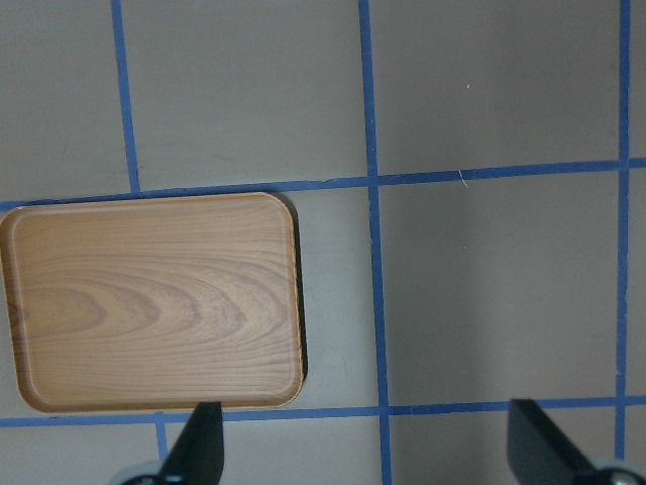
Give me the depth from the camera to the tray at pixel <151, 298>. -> About 49.5 cm.
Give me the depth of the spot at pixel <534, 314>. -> About 47.7 cm.
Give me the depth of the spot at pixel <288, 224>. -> About 47.7 cm.
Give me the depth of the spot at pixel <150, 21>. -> About 46.3 cm.
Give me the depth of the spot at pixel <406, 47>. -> About 45.3 cm.
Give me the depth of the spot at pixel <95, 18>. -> About 46.5 cm.
